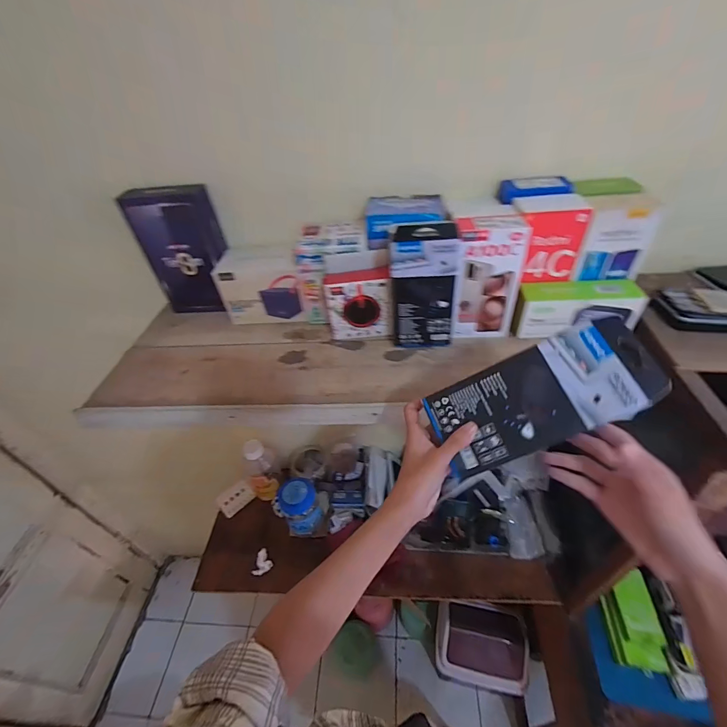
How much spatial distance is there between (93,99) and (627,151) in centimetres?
94.3

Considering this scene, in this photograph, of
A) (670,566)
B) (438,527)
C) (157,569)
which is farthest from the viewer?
(157,569)

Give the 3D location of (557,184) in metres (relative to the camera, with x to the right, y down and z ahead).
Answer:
(0.291, -0.269, 0.540)

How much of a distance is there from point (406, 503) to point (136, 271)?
119.9 centimetres

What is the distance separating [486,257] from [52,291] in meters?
1.063

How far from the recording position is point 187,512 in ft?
5.010

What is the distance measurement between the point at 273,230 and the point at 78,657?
1.435 metres

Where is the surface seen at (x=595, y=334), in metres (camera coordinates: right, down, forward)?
(0.218, -0.027, 0.338)

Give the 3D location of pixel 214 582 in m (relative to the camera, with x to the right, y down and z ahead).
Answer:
(-0.371, 0.546, 0.897)

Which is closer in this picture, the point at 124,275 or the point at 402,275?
the point at 402,275

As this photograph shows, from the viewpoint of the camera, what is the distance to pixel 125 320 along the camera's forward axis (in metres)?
1.183

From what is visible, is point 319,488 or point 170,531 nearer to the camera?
point 319,488

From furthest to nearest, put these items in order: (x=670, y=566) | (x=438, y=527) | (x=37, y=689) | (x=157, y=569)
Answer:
(x=157, y=569), (x=37, y=689), (x=438, y=527), (x=670, y=566)

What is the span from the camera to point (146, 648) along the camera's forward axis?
132.3cm

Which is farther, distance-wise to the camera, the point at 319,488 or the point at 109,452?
the point at 109,452

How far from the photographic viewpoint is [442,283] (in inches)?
20.25

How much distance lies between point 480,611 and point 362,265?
3.677 feet

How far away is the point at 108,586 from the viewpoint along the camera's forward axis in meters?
1.238

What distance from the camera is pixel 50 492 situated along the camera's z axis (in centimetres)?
105.0

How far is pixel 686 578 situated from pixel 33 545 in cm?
142.5

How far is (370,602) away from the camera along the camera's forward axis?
127.1cm

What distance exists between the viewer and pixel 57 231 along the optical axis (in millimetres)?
837

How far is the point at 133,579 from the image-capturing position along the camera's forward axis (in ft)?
4.392
